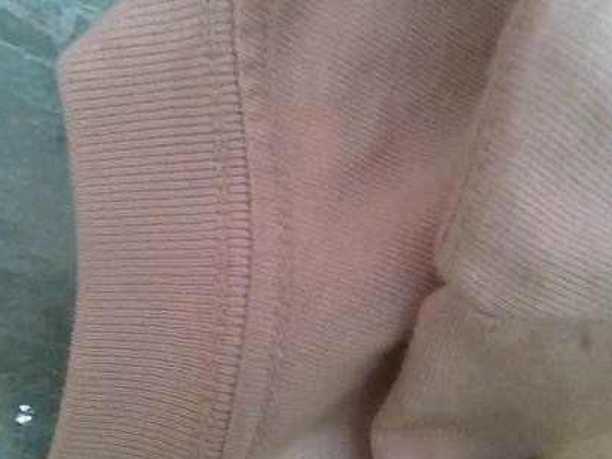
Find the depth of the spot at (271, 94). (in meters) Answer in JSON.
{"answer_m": 0.079}
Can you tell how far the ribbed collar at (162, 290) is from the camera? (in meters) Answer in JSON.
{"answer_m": 0.080}
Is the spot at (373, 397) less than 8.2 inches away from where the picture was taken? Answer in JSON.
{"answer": true}
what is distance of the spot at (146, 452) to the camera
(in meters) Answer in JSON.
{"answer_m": 0.083}
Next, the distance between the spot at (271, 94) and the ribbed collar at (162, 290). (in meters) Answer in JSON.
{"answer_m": 0.030}
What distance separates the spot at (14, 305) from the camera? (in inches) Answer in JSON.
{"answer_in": 3.2}
